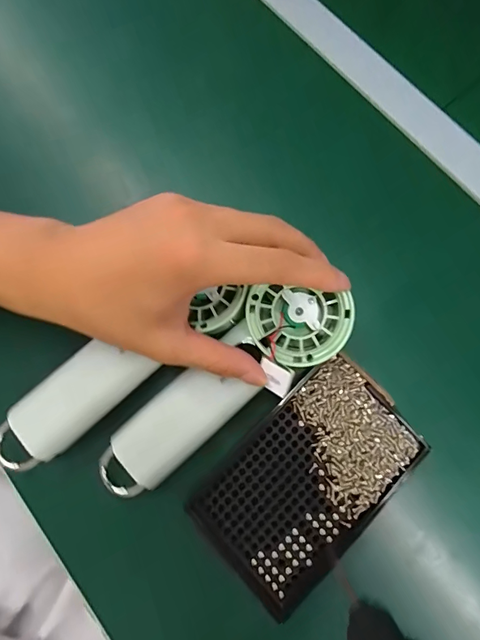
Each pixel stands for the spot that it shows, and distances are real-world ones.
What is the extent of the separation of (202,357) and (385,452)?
0.134 m

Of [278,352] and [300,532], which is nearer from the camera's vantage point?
[278,352]

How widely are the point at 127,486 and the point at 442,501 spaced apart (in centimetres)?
40.1

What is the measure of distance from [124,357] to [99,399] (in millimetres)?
31

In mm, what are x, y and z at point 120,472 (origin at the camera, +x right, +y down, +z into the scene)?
(-77, 98, 269)

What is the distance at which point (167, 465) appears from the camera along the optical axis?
0.255 meters

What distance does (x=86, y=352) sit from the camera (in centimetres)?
25.4

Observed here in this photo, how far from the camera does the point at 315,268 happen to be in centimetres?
19.4

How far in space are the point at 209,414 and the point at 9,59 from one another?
2.618ft

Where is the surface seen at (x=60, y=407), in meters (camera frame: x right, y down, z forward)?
(-0.110, 0.052, 0.255)

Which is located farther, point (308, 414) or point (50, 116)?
point (50, 116)

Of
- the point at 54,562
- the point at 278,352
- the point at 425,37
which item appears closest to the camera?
the point at 278,352

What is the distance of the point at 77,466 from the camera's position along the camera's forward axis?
0.314 meters

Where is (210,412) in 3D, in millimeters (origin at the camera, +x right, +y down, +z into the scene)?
(-17, 56, 248)

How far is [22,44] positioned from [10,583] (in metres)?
0.790

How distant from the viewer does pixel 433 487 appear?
485 mm

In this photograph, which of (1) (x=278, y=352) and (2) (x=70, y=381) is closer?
(1) (x=278, y=352)

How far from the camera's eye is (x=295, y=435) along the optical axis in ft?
0.851

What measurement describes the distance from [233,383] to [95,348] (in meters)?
0.090

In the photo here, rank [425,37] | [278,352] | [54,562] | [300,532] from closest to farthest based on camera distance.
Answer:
[278,352] < [300,532] < [54,562] < [425,37]

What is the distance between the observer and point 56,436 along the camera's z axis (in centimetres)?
25.6

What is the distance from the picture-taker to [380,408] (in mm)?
250

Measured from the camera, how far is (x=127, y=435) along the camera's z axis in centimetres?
25.9
